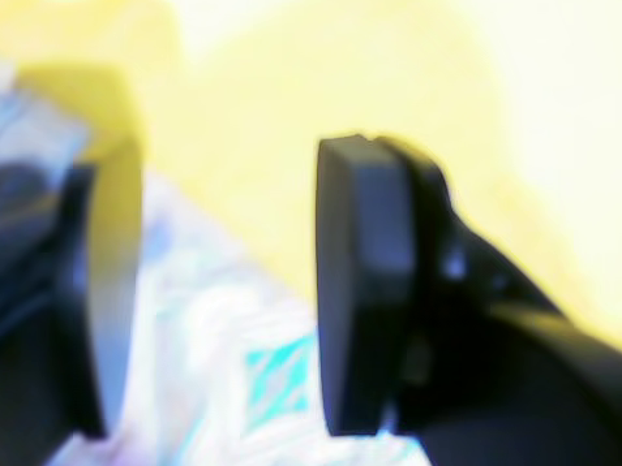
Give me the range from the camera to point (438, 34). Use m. The depth is 0.263m.
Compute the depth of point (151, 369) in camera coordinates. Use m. Maybe 0.192m.
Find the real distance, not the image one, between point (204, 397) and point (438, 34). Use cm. approx 15.5cm
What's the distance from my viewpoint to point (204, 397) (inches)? Approximately 8.0in.
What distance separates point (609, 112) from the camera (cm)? Roughly 34.6cm.
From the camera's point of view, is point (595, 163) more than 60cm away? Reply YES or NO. NO
